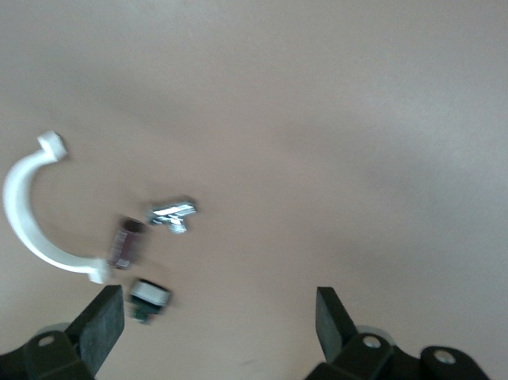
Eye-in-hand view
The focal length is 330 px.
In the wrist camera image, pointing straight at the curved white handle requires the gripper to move up.
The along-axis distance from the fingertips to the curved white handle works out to 24 centimeters.
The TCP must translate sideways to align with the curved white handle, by 26 centimeters to the left.
